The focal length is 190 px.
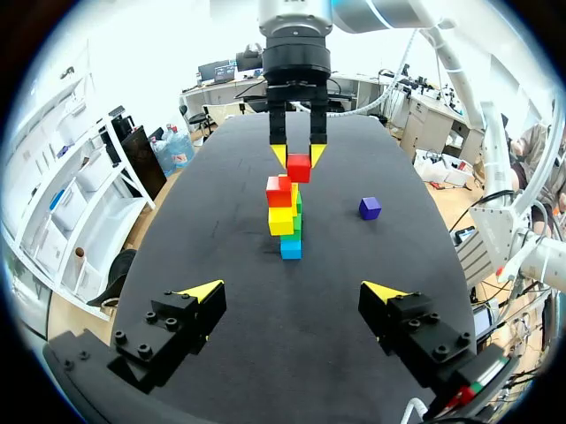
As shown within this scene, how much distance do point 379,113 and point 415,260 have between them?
2.90m

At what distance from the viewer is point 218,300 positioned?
3.58 inches

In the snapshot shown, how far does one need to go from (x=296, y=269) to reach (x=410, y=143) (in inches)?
85.50

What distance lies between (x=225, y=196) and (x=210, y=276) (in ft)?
0.61

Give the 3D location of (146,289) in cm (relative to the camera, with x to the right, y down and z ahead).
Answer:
(-26.8, 13.5, 24.6)

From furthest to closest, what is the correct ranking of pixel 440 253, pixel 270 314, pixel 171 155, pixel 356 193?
pixel 171 155, pixel 356 193, pixel 440 253, pixel 270 314

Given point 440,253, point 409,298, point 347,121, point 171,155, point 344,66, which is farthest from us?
point 344,66

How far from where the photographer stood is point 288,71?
5.36 inches

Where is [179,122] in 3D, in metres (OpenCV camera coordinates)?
(-1.432, -1.194, 1.836)

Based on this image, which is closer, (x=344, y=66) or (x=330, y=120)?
(x=330, y=120)

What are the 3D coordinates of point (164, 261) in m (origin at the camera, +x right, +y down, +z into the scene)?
(-0.240, 0.086, 0.287)

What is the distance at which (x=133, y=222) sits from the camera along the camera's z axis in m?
1.14

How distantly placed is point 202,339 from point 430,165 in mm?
2080

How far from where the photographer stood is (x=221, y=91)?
2.43 m

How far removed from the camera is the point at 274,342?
209mm

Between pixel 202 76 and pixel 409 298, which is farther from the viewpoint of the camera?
pixel 202 76

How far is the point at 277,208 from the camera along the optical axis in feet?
0.78

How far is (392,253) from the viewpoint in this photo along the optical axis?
289 millimetres

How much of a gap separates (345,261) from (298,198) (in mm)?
127

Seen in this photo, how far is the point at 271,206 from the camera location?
0.24m

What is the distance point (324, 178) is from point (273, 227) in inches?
9.13

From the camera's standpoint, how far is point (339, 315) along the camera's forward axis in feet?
0.75

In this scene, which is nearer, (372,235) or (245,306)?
(245,306)
